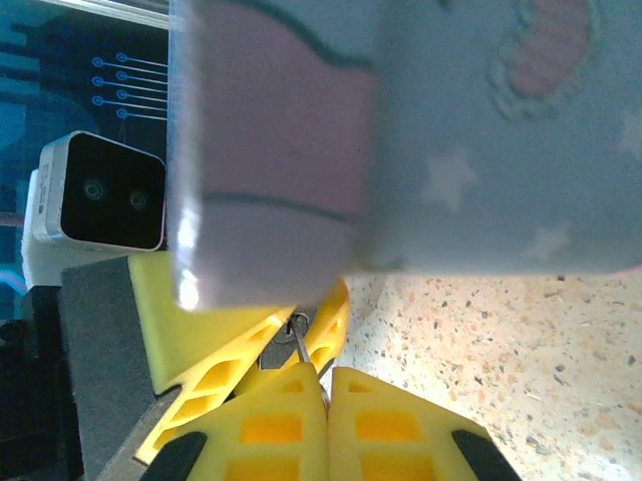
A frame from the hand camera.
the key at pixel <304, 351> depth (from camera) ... 11.3 centimeters
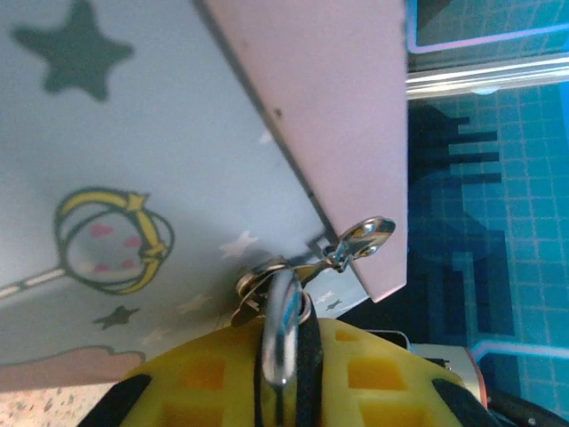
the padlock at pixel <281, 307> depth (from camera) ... 6.1 centimeters
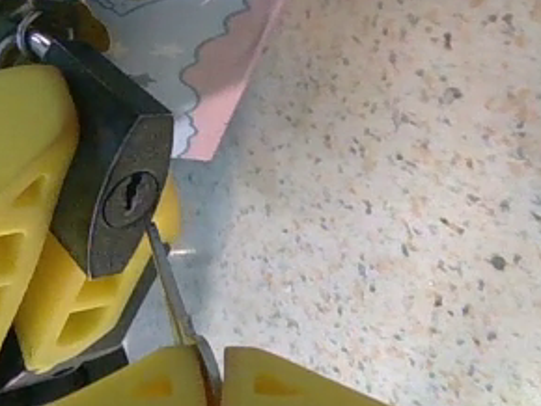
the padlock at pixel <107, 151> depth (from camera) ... 11.5 centimeters
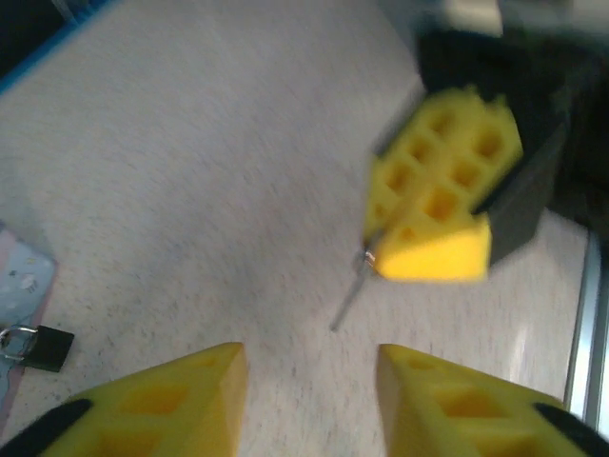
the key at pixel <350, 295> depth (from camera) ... 32.5 centimeters
